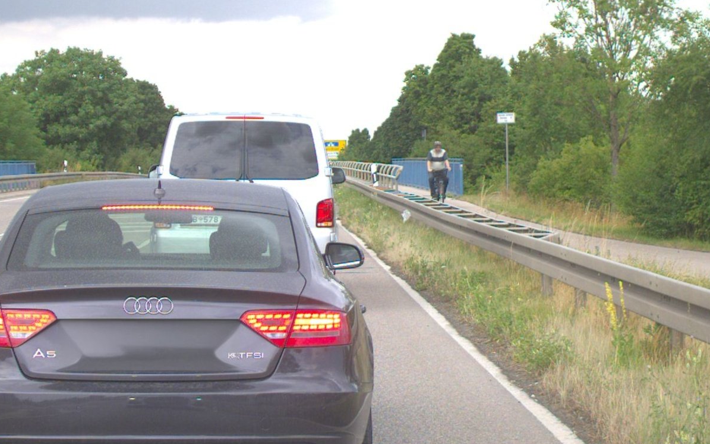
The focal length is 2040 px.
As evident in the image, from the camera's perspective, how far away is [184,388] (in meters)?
7.55

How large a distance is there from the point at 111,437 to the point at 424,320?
1157cm

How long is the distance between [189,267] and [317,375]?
66cm

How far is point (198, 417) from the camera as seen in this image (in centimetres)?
755

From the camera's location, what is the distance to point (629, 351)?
1312 cm

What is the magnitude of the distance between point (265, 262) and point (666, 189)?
104ft

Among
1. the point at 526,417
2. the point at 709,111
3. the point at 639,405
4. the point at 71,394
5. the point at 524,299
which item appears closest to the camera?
the point at 71,394

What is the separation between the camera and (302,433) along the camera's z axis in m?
7.60

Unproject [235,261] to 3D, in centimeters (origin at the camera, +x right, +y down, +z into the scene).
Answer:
(-46, 15, 788)

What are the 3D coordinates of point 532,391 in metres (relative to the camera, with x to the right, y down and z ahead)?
(1.16, 1.09, 13.28)

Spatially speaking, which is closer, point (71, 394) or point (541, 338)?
point (71, 394)

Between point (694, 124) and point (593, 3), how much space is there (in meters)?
9.82

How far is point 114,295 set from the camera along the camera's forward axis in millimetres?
7654

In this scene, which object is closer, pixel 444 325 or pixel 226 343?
pixel 226 343

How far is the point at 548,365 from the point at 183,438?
21.1 feet

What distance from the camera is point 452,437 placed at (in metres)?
11.0

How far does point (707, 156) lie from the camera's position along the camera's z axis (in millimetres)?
35256

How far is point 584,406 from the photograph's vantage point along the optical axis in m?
12.0

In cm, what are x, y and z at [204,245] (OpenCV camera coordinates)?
(-58, 9, 777)

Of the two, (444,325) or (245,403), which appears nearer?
(245,403)

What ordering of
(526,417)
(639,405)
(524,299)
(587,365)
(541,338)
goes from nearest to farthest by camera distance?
1. (639,405)
2. (526,417)
3. (587,365)
4. (541,338)
5. (524,299)

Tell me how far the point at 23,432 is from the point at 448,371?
23.5 feet

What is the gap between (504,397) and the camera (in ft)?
42.7
